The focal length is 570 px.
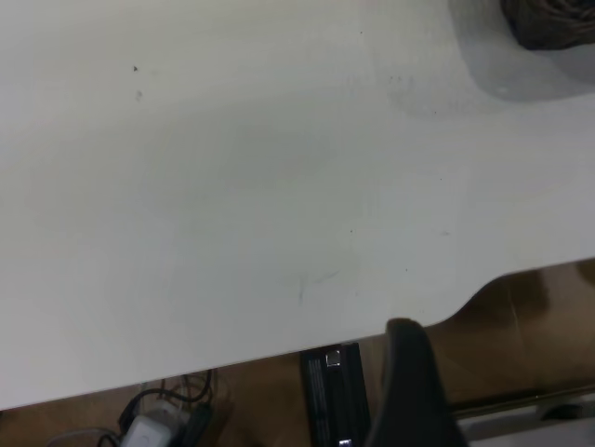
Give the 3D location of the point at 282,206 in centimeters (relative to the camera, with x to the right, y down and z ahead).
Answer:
(-1.6, -1.8, 41.3)

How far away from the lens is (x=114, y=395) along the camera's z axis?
1.296 meters

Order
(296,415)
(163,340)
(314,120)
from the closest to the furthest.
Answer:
(163,340), (314,120), (296,415)

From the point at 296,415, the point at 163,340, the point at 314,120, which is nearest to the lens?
the point at 163,340

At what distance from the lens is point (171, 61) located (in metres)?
0.441

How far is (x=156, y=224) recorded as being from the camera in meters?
0.412

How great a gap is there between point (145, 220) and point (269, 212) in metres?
0.090

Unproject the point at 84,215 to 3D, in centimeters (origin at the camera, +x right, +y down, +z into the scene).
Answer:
(-15.9, -1.1, 41.5)

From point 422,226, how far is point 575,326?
42.06 inches

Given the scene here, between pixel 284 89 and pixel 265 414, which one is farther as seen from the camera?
pixel 265 414

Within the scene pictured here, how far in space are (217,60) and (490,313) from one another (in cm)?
105.7

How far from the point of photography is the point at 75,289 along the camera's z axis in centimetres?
40.3

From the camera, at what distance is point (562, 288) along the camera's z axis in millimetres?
1324

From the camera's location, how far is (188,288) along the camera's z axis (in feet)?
1.317

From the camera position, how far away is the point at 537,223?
407 mm

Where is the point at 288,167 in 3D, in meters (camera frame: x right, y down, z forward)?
(-0.011, -0.047, 0.420)

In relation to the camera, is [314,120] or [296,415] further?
[296,415]

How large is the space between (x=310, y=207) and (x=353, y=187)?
3.5 centimetres

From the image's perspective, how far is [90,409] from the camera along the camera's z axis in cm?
129.2

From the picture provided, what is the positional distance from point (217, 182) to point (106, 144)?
0.088m

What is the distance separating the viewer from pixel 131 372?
38.9 centimetres

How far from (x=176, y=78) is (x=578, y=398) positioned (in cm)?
99.5

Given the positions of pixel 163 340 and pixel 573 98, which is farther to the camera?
pixel 573 98
